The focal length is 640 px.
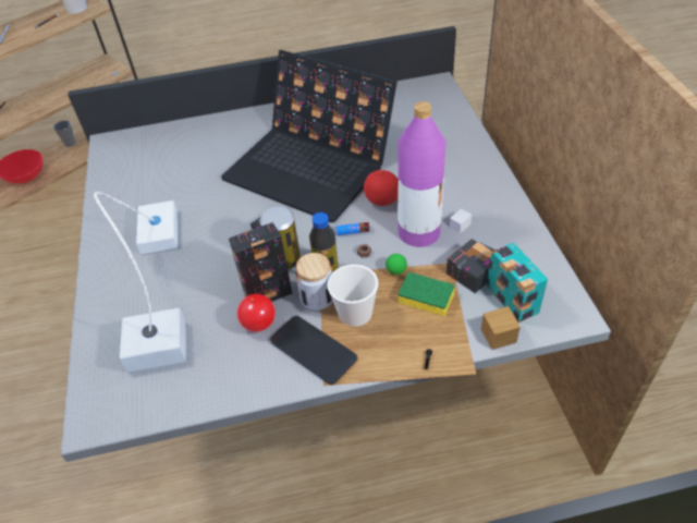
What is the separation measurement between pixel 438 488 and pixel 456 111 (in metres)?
0.96

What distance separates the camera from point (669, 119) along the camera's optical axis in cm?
106.6

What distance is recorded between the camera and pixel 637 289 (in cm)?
126.8

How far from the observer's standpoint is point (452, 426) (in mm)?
1763

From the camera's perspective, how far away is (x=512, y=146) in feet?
5.73

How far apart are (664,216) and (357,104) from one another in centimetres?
69.0

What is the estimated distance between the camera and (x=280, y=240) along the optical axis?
114.7cm

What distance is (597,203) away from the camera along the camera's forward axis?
4.448 feet

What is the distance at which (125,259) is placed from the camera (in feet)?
4.43

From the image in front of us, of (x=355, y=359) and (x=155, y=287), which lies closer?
(x=355, y=359)

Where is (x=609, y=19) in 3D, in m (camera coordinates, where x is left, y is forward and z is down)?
(-0.487, 1.200, -0.452)

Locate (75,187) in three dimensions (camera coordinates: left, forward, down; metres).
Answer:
(1.084, 2.554, -0.292)

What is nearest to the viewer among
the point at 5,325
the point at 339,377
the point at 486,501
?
the point at 339,377

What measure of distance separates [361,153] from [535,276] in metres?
0.56

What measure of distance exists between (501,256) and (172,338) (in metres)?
0.61

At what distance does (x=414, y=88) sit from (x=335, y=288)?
75.7cm

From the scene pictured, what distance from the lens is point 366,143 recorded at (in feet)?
4.89

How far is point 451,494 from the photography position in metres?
1.64

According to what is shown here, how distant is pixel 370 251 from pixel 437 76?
0.67m

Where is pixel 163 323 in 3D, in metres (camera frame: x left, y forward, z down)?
(0.336, 1.170, 0.112)

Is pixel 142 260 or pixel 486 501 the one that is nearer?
pixel 142 260

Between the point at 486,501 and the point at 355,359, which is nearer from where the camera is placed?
the point at 355,359

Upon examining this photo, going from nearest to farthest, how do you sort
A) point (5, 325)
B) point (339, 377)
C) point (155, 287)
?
point (339, 377) → point (155, 287) → point (5, 325)
